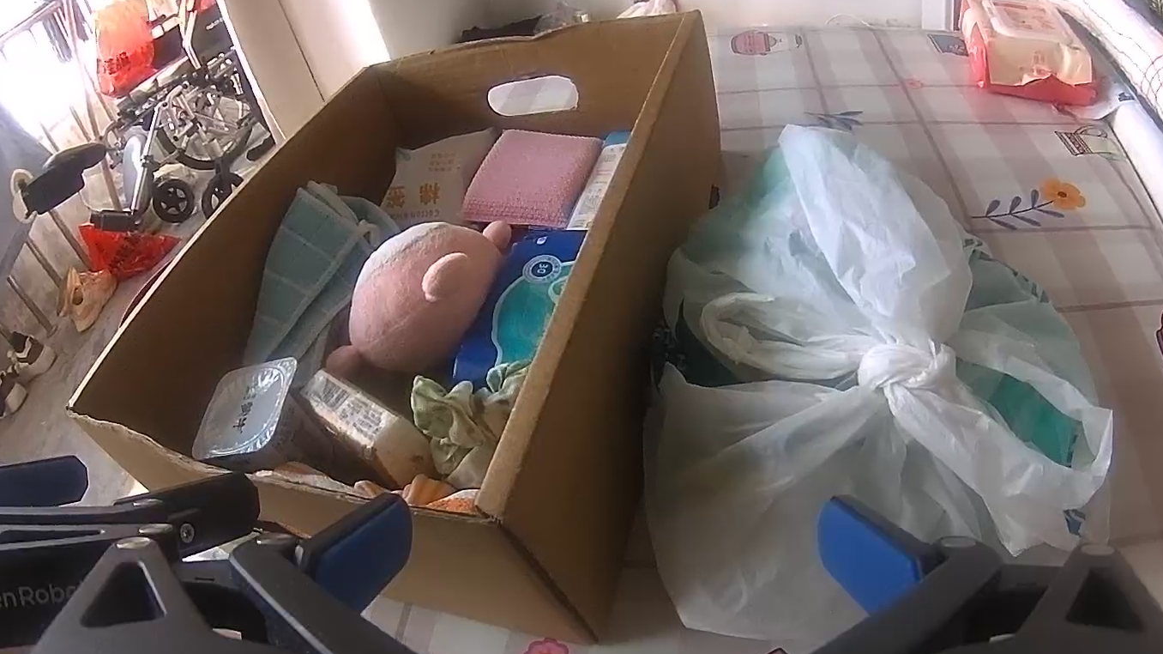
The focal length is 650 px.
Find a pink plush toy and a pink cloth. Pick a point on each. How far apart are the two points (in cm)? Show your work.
Pink plush toy: at (416, 300), depth ≈ 32.3 cm
Pink cloth: at (532, 176), depth ≈ 44.5 cm
Difference in the image plane ≈ 10.8 cm
Depth difference = 44.5 - 32.3 = 12.2 cm
Distance = √(difference in the image plane² + depth difference²) = √(10.8² + 12.2²) = 16.3 cm
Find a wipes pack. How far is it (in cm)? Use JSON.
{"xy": [1025, 51], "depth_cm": 43.1}
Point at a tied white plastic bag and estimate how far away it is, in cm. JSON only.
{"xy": [862, 378], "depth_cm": 21.0}
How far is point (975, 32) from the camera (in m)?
0.470
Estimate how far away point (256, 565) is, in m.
0.076
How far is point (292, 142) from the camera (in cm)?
42.0
